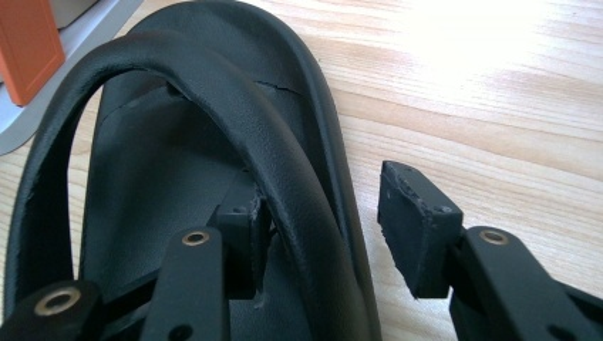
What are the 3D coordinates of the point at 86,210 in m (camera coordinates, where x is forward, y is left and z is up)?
(0.148, 0.103, -0.020)

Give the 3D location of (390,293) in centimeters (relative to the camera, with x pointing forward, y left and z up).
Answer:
(11.8, -3.4, -4.7)

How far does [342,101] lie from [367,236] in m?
0.070

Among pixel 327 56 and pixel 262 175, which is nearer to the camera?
pixel 262 175

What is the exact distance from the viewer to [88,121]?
6.98 inches

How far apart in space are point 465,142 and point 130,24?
0.723 ft

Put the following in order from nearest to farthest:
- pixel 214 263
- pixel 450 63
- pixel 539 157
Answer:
pixel 214 263 → pixel 539 157 → pixel 450 63

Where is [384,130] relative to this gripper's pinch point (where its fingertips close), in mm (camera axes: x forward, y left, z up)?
(35, -31, 26)

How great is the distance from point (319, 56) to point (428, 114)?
0.068 meters

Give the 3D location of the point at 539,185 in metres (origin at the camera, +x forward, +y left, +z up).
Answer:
(0.126, -0.098, -0.006)

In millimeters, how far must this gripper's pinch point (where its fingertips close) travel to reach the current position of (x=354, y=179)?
31

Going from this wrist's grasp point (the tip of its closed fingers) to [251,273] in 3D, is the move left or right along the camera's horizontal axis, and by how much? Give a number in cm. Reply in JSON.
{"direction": "left", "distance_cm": 2.1}

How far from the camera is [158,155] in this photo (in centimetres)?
14.7

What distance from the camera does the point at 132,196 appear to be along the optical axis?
0.463 feet

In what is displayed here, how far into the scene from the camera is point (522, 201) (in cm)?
12.5

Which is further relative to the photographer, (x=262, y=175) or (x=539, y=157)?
(x=539, y=157)

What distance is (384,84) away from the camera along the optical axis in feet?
0.519

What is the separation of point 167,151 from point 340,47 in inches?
4.24

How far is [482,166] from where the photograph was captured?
13.3 cm

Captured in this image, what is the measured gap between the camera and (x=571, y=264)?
0.113m

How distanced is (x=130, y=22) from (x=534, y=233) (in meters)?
0.259

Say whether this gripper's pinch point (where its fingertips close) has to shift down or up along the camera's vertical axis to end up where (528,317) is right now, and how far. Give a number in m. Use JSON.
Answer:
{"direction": "down", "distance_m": 0.016}

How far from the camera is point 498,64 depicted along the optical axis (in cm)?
15.3

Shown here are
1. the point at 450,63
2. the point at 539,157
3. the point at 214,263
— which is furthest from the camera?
the point at 450,63

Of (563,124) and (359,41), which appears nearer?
(563,124)

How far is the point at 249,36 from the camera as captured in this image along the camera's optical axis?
0.161 meters

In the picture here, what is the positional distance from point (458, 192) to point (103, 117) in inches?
7.17
